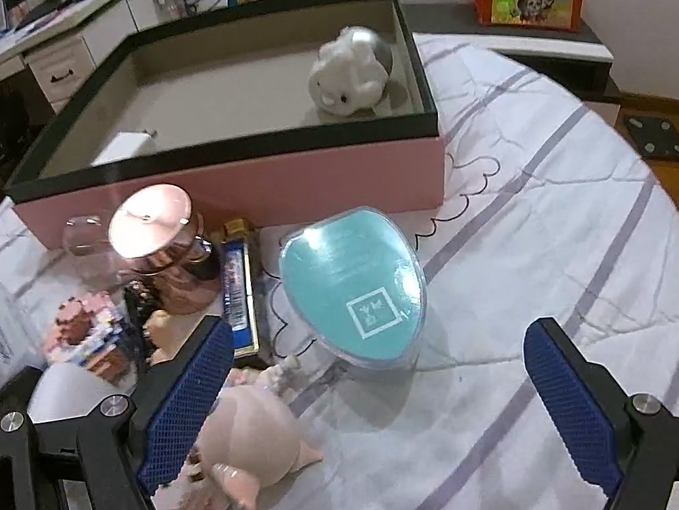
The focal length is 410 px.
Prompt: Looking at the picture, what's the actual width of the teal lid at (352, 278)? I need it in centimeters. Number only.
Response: 4.7

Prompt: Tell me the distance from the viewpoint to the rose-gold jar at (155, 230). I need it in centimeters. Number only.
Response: 16.0

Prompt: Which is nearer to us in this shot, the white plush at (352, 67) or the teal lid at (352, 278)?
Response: teal lid

